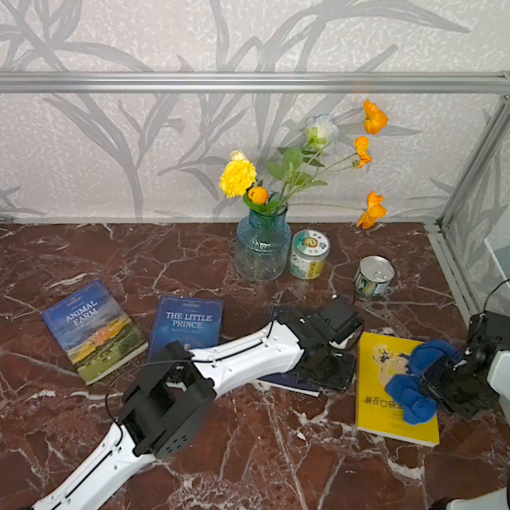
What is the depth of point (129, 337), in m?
1.00
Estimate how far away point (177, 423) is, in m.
0.58
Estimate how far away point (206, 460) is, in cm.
86.0
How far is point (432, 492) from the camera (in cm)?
82.2
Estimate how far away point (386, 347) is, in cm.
98.4
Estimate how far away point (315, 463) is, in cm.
85.5
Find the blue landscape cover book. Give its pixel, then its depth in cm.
(90, 325), 102.1 cm
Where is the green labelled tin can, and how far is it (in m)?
(310, 247), 1.067 m
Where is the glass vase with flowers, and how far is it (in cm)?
(264, 240), 104.6 cm
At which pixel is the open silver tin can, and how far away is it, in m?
(376, 273), 1.058 m
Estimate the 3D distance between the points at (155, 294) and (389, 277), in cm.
52.2
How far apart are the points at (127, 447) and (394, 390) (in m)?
0.56
